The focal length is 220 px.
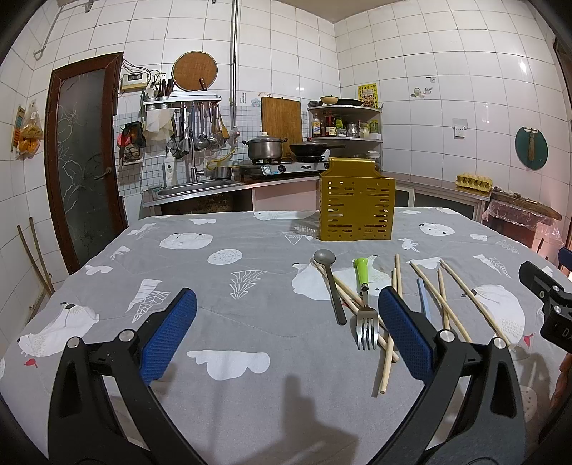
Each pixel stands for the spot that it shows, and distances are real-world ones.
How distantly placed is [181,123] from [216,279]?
145.2 cm

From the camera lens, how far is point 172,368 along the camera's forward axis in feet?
0.508

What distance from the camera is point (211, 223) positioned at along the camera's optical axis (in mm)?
548

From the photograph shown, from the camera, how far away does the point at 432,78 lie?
1301 millimetres

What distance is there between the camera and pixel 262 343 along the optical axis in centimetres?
19.6

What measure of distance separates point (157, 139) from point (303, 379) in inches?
60.10

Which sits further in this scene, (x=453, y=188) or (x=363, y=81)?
(x=363, y=81)

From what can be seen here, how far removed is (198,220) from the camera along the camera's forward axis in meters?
0.563

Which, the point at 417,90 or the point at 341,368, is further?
the point at 417,90

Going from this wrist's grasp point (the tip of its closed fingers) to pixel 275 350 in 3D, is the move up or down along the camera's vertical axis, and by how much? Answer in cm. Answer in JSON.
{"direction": "down", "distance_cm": 8.2}

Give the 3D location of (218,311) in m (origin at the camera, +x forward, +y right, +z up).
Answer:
(0.241, -0.080, -0.098)

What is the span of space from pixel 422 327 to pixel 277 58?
89.49 inches

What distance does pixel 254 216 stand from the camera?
58.1 centimetres

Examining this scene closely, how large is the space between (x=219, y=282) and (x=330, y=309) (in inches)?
6.19

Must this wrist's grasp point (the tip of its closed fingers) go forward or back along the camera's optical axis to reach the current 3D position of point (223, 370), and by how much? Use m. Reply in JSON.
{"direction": "forward", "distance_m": 0.031}

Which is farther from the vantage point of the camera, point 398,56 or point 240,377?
point 398,56

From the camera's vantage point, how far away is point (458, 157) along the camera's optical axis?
137.7 cm

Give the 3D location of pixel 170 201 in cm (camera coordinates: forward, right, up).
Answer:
(106.6, -61.9, 14.1)

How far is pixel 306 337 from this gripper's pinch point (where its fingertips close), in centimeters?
10.8

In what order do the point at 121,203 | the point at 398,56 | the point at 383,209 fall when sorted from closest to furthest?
the point at 383,209, the point at 121,203, the point at 398,56

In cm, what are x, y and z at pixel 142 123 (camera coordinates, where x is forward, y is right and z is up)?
(113.4, -96.4, 70.0)

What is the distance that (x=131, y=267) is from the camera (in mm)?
319

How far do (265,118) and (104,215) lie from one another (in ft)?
4.976

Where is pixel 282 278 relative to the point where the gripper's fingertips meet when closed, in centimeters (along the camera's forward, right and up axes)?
(18.1, -0.5, -3.7)

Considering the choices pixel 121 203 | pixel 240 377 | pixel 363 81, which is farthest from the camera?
pixel 363 81

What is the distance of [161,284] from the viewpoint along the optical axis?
28.6 centimetres

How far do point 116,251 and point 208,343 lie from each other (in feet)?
1.102
